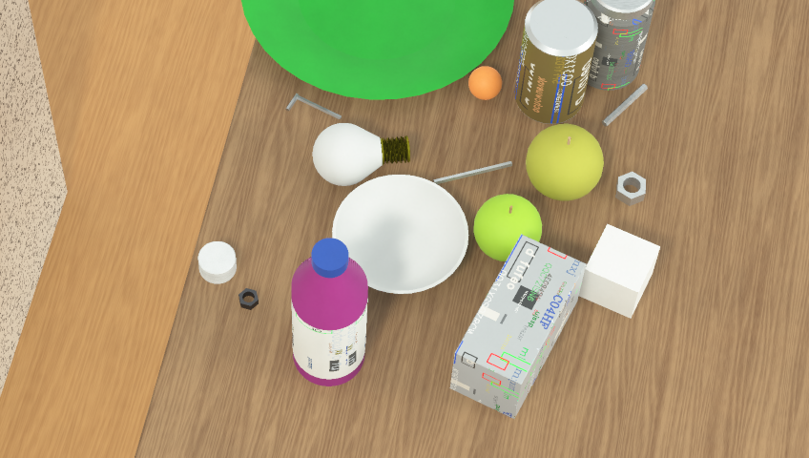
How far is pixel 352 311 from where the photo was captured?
1.735 meters

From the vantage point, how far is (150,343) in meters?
2.742

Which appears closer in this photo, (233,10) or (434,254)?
(434,254)

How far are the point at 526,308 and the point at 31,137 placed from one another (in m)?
0.992

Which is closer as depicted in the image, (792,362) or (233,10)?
(792,362)

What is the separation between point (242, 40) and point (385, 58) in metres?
0.997

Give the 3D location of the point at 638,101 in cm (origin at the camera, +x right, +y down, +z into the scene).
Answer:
(22.2, -12.1, 200.1)

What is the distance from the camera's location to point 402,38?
2021mm

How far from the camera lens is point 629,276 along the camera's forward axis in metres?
1.850

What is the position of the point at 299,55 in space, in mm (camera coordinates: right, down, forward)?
(-100, -164, 1995)

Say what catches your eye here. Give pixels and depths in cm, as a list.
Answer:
- bulb (355, 153): 190.0 cm
- ball (485, 83): 197.0 cm

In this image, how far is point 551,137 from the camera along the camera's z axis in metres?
1.903

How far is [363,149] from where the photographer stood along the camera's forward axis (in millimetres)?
1905

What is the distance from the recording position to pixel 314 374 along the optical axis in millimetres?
1828

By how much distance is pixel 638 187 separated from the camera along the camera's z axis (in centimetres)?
194.9

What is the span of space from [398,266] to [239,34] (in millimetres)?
1149

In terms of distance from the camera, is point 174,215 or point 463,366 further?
point 174,215

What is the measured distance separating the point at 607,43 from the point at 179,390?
50.2 centimetres
